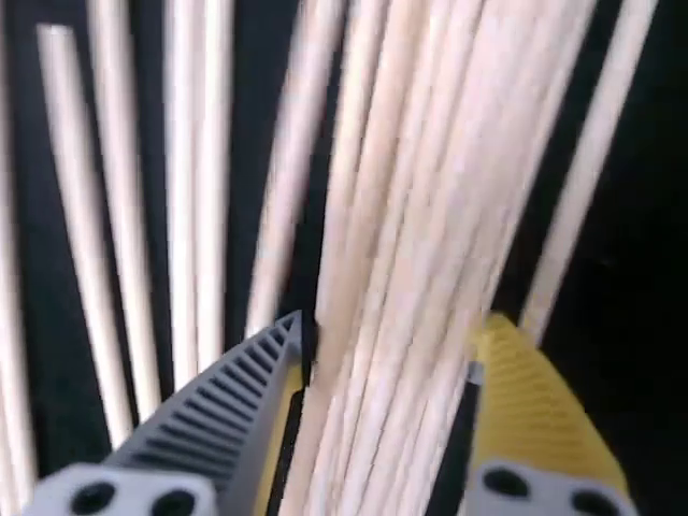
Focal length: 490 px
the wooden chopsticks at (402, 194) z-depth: 9.9 cm.
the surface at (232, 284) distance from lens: 11.6 cm.
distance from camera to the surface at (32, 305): 11.9 cm.
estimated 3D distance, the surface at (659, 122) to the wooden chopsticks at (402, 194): 5.3 cm.
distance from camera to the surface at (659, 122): 9.8 cm.
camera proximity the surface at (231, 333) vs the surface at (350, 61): The surface at (350, 61).
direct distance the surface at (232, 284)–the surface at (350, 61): 5.6 cm.
